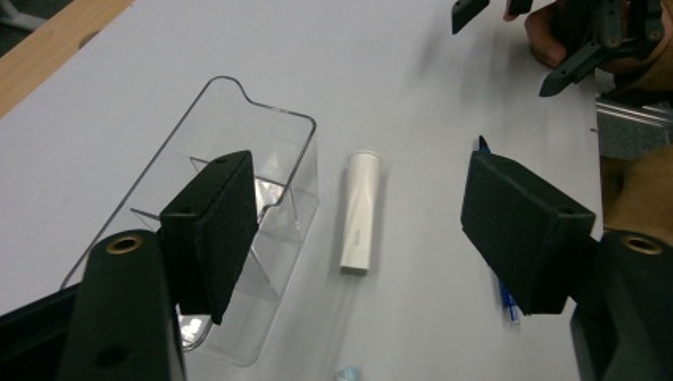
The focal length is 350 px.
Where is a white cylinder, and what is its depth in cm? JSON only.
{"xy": [362, 161], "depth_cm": 25.4}
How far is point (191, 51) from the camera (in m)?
0.359
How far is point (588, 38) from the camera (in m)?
0.286
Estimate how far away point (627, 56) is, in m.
0.238
